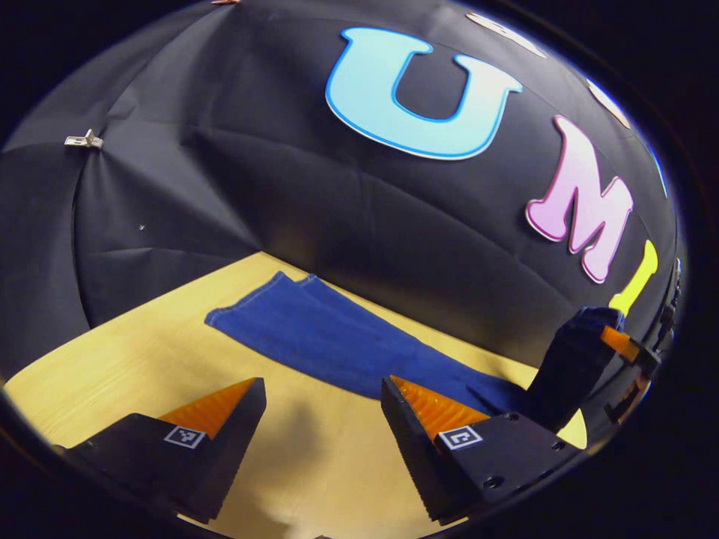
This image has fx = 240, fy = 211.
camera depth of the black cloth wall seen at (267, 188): 41 centimeters.
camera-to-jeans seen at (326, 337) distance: 35 centimeters.
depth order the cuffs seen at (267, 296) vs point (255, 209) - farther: Point (255, 209).
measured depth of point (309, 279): 48 centimeters.
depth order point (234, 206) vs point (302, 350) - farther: Point (234, 206).
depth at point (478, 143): 30 centimeters.
